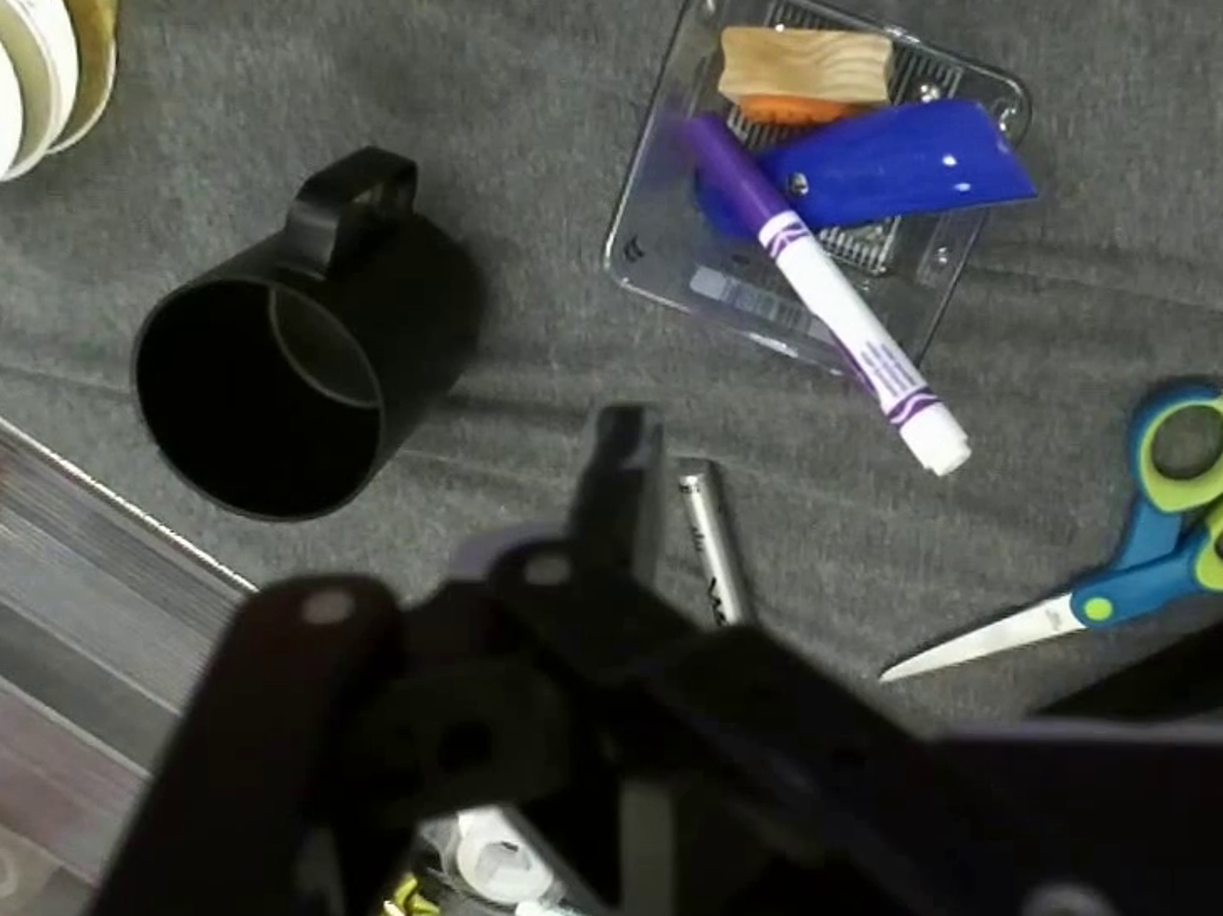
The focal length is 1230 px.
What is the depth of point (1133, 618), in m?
0.476
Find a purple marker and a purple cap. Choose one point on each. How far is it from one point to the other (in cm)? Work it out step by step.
Purple marker: pixel (925, 424), depth ≈ 35.0 cm
Purple cap: pixel (739, 181), depth ≈ 38.0 cm
Difference across the image ≈ 9.0 cm
Depth difference = 38.0 - 35.0 = 3.0 cm
Total distance = √(difference across the image² + depth difference²) = √(9.0² + 3.0²) = 9.5 cm
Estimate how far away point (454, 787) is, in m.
0.113
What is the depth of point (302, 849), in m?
0.082
